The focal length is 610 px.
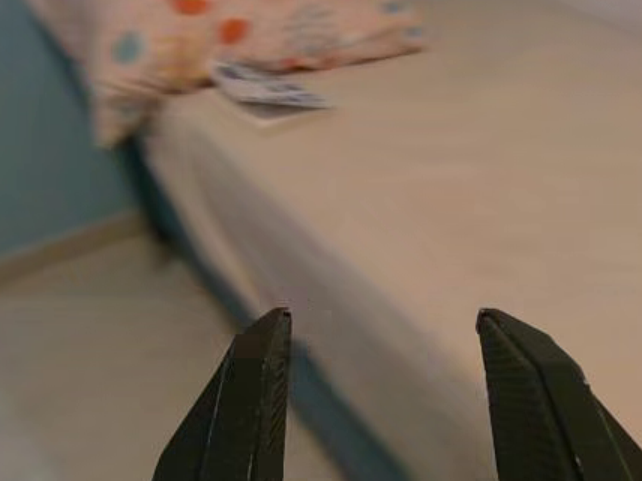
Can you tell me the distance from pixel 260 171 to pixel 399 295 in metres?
0.329

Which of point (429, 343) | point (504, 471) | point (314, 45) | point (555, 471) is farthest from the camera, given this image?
point (314, 45)

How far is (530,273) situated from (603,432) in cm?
51.1

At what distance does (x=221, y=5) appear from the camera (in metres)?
1.023

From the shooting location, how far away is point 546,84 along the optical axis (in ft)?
2.974

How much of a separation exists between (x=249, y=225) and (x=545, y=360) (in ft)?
2.416

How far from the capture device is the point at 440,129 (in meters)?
0.827

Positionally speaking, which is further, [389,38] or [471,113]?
[389,38]

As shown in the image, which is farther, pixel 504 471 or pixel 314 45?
pixel 314 45

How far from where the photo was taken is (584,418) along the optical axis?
0.077 meters

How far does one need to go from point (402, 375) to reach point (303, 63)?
68.5 centimetres

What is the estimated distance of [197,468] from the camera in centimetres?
7.3

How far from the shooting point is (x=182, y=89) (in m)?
1.008

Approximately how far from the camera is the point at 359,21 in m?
1.079

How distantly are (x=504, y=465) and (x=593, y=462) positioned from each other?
0.026m

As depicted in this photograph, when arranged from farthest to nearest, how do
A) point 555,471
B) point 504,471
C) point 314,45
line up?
point 314,45 → point 504,471 → point 555,471

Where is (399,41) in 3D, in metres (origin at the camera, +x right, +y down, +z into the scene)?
(0.140, -0.354, 1.092)

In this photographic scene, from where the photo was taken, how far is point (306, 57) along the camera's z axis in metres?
1.054

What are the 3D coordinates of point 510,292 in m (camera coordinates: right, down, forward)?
(0.168, 0.047, 0.537)

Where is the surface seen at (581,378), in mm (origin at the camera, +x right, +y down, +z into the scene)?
(36, 19, 84)

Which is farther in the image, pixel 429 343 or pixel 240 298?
pixel 240 298

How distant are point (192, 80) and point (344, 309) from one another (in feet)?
1.840

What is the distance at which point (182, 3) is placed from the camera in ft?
3.298
